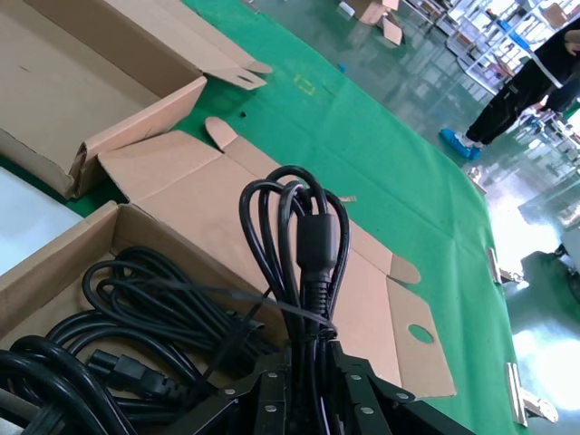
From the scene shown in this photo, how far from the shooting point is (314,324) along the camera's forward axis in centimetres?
14.1

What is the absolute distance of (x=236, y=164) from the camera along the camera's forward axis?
386 millimetres

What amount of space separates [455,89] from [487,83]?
170.9 centimetres

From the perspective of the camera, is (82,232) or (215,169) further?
(215,169)

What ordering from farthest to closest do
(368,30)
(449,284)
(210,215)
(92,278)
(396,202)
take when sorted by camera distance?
(368,30) > (396,202) > (449,284) > (210,215) > (92,278)

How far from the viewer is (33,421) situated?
15.7cm

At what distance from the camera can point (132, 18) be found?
364 millimetres

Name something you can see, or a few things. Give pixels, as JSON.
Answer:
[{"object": "looped black cord", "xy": [304, 236]}]

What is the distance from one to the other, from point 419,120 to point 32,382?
11.724ft

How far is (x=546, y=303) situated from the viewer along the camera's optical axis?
2.606m

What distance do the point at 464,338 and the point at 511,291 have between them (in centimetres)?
241.7

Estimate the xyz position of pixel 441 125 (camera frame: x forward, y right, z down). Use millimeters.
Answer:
(3584, 1519, -957)

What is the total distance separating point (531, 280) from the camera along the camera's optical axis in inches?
105.86

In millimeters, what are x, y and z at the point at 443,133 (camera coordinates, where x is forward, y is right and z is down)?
(3487, 1496, -850)

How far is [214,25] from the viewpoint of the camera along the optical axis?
21.78 inches

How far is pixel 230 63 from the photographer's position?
497mm

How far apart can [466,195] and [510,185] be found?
364.7cm

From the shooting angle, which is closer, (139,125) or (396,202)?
(139,125)
